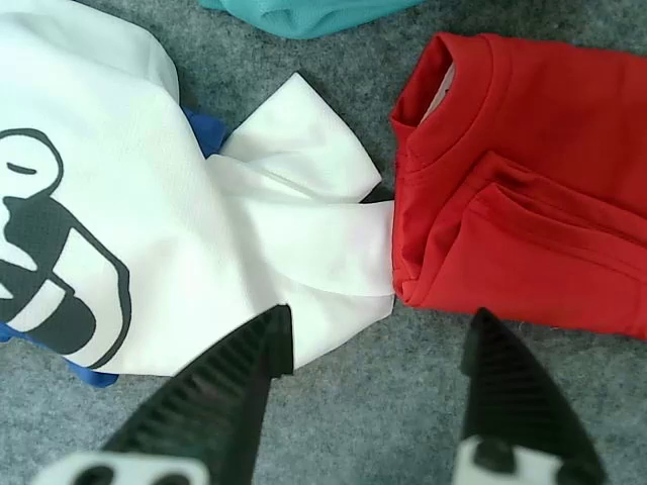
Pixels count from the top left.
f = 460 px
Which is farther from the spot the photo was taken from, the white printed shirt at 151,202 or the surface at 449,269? The surface at 449,269, by depth.
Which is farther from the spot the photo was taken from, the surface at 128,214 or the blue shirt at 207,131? The blue shirt at 207,131, by depth.
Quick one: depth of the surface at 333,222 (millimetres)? That's 208 mm.
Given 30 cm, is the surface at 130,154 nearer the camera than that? Yes.
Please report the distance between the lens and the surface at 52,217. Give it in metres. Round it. It's about 0.16 m away.
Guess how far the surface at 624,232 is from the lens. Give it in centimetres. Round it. Depth: 22 cm.
